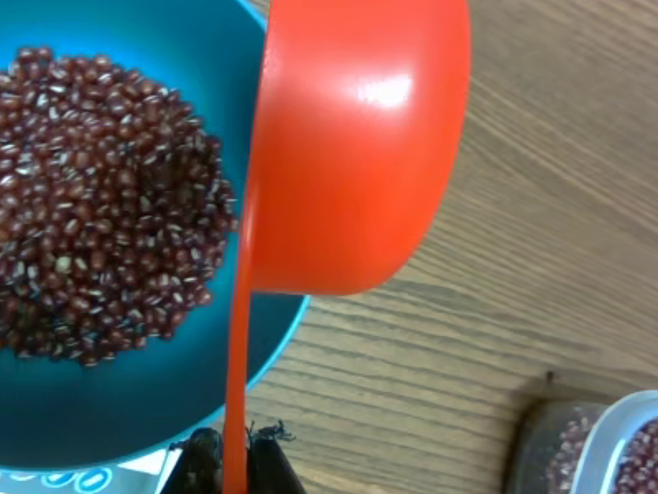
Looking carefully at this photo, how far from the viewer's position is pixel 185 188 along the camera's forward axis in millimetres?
213

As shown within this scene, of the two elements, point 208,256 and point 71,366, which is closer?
point 71,366

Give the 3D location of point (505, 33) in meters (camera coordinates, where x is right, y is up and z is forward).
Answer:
(0.106, 0.130, 0.349)

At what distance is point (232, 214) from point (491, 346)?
0.189 meters

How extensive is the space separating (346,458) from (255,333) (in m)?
0.143

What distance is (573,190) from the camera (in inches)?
14.26

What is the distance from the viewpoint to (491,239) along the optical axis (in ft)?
1.101

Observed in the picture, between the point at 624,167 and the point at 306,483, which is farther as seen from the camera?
the point at 624,167

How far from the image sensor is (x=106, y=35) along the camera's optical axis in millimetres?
192

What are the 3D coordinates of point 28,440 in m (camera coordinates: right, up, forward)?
(-0.091, -0.059, 0.149)

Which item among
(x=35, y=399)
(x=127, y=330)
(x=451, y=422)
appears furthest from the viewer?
(x=451, y=422)

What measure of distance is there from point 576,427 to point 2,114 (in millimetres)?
306

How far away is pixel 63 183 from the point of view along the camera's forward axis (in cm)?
19.6

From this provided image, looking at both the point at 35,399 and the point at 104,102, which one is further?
the point at 104,102

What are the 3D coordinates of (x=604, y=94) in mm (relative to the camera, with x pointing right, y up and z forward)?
(175, 98, 377)

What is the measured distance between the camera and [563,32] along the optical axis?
0.367 meters

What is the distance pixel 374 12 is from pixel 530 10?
30.7 centimetres

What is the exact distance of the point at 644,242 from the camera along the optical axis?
384 mm

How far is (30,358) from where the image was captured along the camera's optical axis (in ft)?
0.605

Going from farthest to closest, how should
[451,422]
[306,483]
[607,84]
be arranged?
[607,84] > [451,422] > [306,483]

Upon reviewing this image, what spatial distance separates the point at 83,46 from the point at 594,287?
12.88 inches

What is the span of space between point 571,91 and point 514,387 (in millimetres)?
190

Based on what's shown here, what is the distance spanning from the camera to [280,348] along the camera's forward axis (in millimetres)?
171
